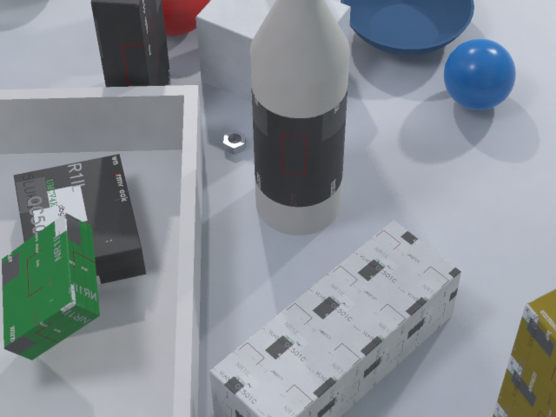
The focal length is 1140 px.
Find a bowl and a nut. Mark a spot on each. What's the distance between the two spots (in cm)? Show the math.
Bowl: pixel (409, 23), depth ≈ 115.5 cm
Nut: pixel (234, 137), depth ≈ 106.1 cm
Gap in the image plane ≈ 21.1 cm
Depth gap = 115.5 - 106.1 = 9.4 cm
Total distance = √(gap in the image plane² + depth gap²) = √(21.1² + 9.4²) = 23.1 cm
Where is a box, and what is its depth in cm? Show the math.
Location: (49, 287)
Opposite edges: (48, 225), (52, 346)
Size in the image = √((52 - 48)² + (346 - 225)²) = 121 px
True size ≈ 9.4 cm
Depth = focal length · true size / size in the image = 1140 · 9.4 / 121 = 88.6 cm
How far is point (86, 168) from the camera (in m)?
0.991
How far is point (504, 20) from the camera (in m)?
1.163
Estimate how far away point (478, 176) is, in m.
1.036
